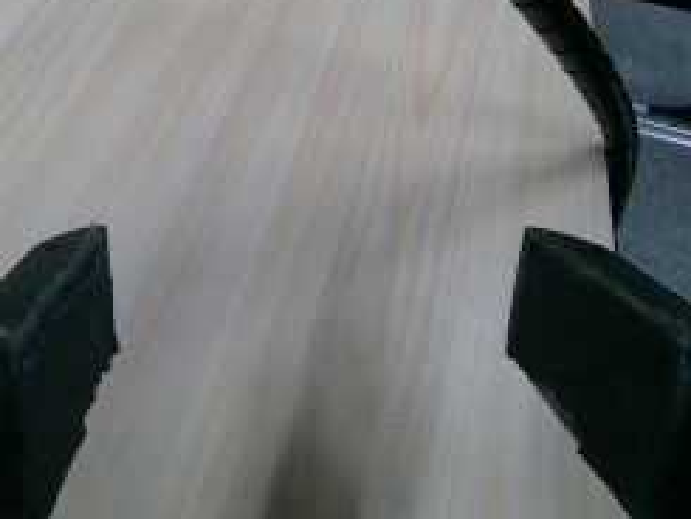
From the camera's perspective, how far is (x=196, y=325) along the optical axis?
0.528ft

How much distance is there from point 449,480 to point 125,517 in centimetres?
7.5

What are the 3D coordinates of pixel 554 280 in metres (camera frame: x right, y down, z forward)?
(0.030, 0.003, 0.096)

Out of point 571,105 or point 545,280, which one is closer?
point 545,280

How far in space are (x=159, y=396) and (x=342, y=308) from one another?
0.055m

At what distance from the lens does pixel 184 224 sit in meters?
0.179

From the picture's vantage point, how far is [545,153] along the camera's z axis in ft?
0.741

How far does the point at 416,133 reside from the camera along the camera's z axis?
0.220m

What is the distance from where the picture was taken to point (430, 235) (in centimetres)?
19.4

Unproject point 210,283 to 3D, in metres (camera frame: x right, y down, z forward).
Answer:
(-0.038, 0.007, 0.169)

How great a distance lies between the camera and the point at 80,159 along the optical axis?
7.28 inches

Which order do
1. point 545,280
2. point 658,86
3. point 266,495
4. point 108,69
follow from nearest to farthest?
point 545,280
point 266,495
point 108,69
point 658,86

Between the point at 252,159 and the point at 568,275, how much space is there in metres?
0.128

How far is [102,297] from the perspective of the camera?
0.299 feet

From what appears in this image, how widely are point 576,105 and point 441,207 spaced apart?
8.3 cm

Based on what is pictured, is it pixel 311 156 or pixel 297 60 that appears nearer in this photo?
pixel 311 156

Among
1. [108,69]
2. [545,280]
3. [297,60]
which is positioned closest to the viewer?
[545,280]

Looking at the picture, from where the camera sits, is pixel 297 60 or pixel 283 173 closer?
pixel 283 173

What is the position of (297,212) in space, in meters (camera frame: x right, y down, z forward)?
(-0.015, -0.015, 0.189)

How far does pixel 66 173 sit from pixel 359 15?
14.1 cm

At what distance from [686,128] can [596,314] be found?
141.5cm

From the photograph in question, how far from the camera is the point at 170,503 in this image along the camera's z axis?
5.33 inches

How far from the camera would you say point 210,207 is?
0.184m
